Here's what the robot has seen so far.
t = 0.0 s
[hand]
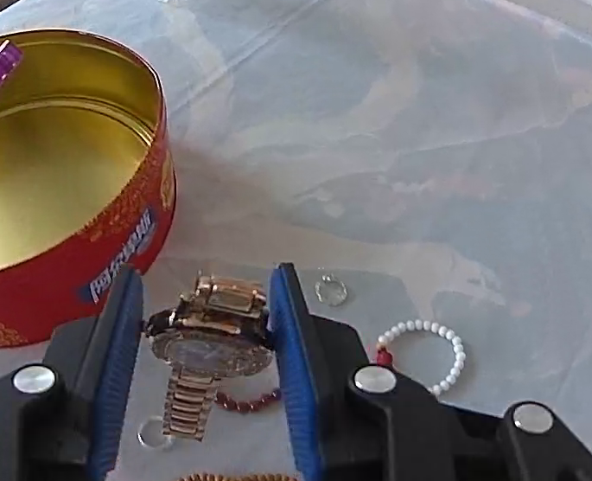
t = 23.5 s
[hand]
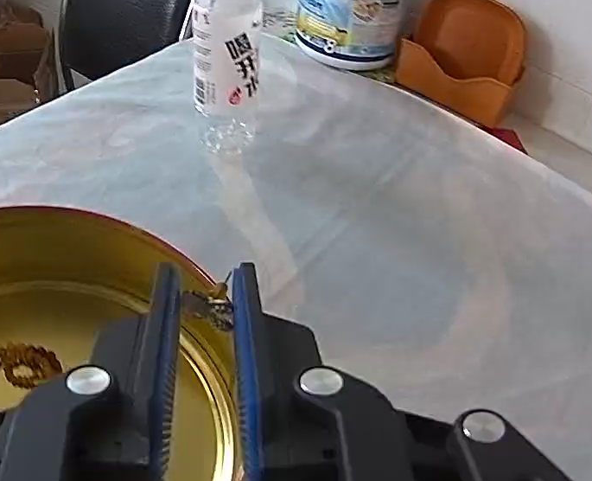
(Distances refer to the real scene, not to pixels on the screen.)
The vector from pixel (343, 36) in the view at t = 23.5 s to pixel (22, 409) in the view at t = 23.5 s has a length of 624 millimetres.
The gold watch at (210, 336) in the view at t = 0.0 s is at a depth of 118 millimetres.
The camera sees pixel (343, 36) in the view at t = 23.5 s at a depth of 621 millimetres.
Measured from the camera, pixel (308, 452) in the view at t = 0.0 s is 76 millimetres away.
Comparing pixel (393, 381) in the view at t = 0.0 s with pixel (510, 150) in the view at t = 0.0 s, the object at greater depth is pixel (510, 150) in the view at t = 0.0 s.
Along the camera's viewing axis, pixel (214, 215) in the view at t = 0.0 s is 398 millimetres out.
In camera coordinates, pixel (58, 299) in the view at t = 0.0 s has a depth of 303 millimetres.
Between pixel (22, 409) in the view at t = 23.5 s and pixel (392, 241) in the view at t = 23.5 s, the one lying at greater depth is pixel (392, 241) in the view at t = 23.5 s.
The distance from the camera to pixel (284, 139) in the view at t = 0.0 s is 447 millimetres.
